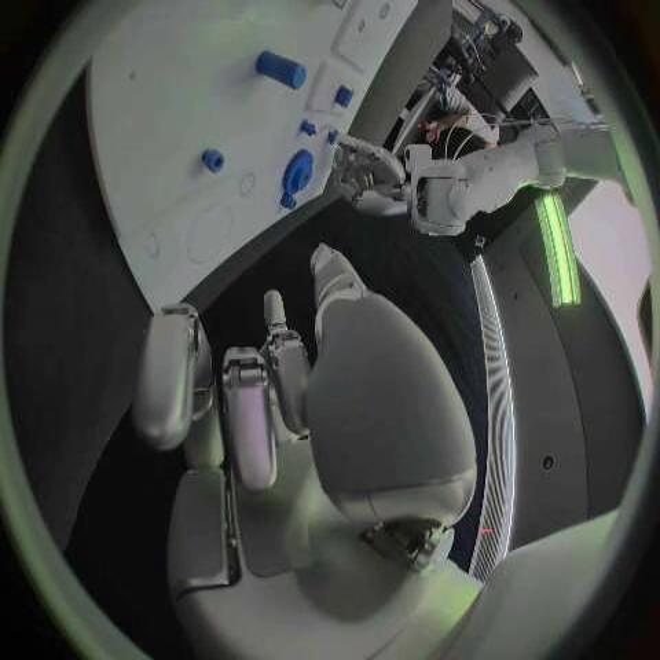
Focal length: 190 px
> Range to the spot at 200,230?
6.2 in
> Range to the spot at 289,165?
8.7 in
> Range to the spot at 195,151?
3.7 in
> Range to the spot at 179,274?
6.5 in
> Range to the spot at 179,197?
4.3 in
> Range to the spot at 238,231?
8.9 in
